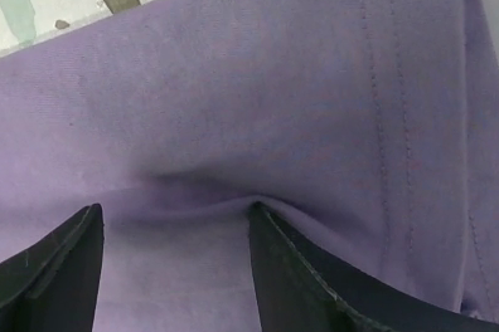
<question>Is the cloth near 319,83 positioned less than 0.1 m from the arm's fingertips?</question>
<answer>Yes</answer>
